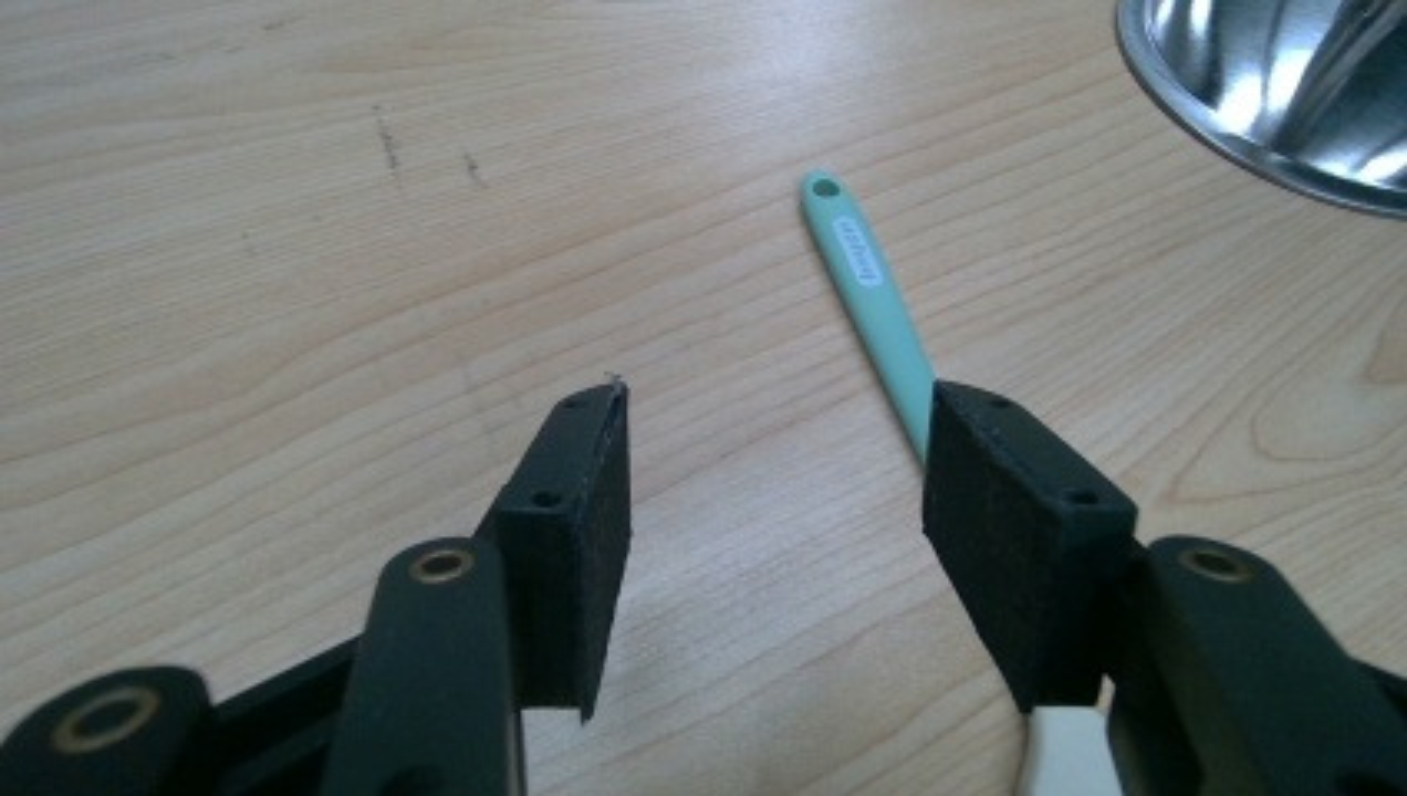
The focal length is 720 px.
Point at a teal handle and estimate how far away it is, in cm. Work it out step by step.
Location: (847, 243)
Edges: (853, 323), (901, 300)
Apparent size = √((901 - 853)² + (323 - 300)²) = 53 px
Actual size ≈ 1.3 cm
Depth = focal length · actual size / apparent size = 720 · 1.3 / 53 = 17.7 cm
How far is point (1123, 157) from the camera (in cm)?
22.3
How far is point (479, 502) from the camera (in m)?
0.162
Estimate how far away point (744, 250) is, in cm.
19.9
